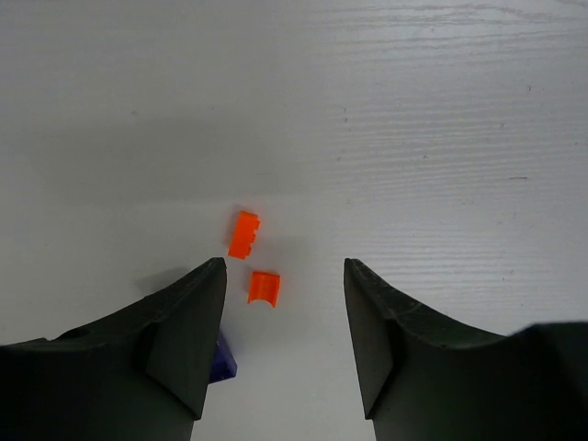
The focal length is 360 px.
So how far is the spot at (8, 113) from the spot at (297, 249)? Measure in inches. I'd say 6.2 inches.
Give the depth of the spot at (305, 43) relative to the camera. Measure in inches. It's 6.4 inches away.
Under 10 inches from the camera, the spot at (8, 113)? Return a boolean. True
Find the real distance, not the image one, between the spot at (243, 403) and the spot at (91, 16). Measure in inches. The distance is about 9.2 inches.
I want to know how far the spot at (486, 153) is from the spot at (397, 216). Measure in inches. Looks like 2.1 inches.
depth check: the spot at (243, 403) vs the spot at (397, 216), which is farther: Looks like the spot at (243, 403).
